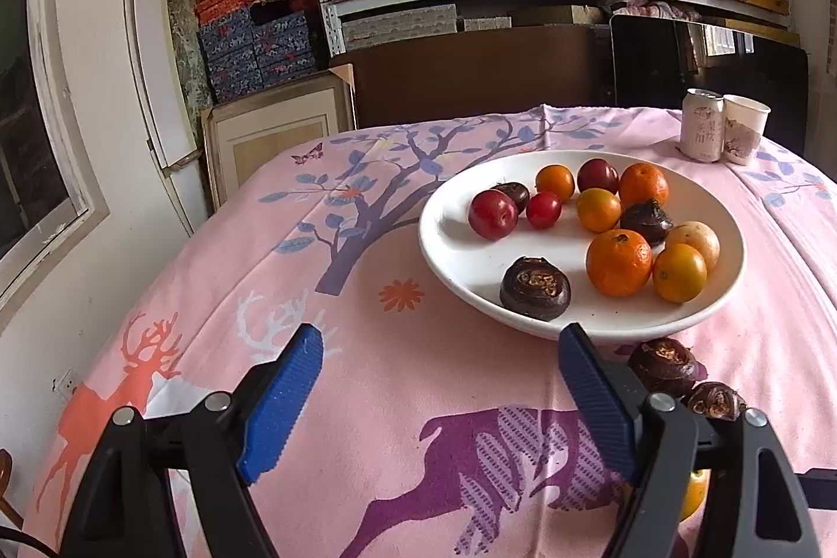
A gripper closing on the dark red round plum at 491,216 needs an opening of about 3.8 centimetres.
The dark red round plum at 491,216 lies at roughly 26.6 centimetres from the camera.
